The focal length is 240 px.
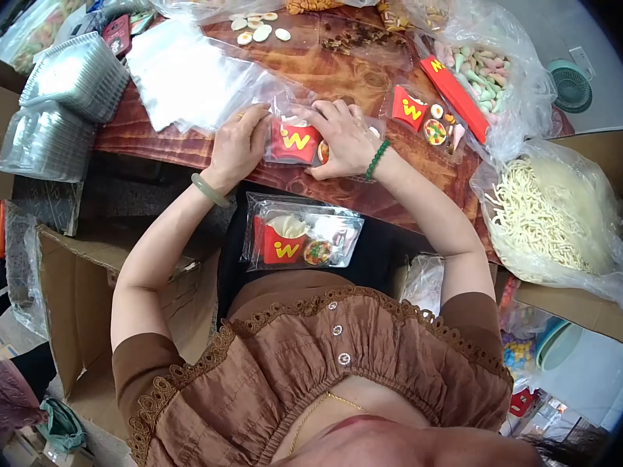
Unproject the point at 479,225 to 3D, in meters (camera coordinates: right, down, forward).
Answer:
(0.397, -0.020, 0.463)

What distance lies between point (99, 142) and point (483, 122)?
844mm

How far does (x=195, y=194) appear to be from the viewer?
28.4 centimetres

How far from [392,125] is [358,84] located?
104mm

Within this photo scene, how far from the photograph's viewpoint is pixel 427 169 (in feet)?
1.40

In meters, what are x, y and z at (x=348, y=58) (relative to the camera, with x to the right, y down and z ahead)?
(0.079, -0.351, 0.380)

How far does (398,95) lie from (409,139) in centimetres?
9.0

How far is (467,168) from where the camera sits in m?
0.45

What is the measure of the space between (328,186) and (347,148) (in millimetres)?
90

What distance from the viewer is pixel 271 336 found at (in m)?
0.22

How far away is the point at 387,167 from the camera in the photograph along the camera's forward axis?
0.31 m

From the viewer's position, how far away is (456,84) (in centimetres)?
39.0

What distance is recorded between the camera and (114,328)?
0.663 ft

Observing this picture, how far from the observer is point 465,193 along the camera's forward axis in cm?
45.3

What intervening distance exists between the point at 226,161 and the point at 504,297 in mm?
1487

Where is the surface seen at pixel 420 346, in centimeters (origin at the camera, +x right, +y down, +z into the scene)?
(10.3, 10.4, 18.8)

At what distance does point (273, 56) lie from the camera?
14.06 inches
